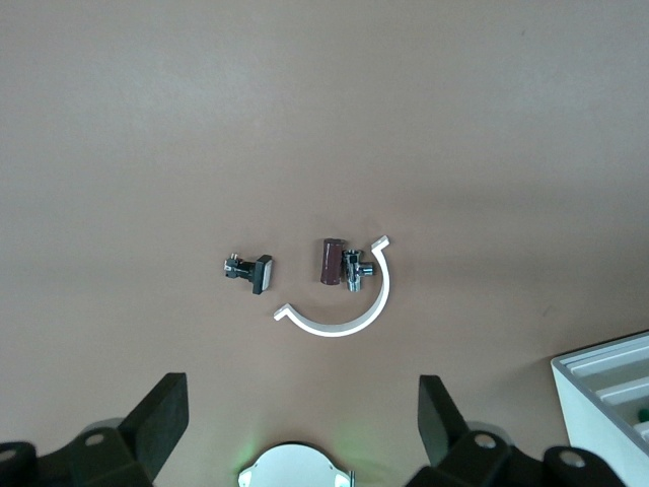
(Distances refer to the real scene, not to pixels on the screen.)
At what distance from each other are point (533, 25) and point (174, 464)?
851 millimetres

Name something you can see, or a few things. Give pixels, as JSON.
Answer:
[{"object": "ring", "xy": [366, 319]}]

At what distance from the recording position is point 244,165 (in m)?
0.532

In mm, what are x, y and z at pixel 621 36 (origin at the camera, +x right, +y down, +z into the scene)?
(359, -259, 479)

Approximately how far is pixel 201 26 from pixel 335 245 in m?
0.323

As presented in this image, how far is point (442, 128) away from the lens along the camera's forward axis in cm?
51.2

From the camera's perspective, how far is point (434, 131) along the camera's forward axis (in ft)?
1.685

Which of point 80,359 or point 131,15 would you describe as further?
point 80,359

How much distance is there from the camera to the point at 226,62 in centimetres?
49.7

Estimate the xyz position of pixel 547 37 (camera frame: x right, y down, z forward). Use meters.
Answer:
(0.271, -0.260, 0.480)

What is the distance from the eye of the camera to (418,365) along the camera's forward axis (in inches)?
24.00

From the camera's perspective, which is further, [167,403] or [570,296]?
[570,296]

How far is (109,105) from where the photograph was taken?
1.686 feet

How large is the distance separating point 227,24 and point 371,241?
13.19 inches

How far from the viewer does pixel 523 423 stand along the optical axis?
635 millimetres

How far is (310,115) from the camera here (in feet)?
1.679

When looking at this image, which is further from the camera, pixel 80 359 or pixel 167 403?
pixel 80 359

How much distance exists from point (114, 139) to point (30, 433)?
0.526 m
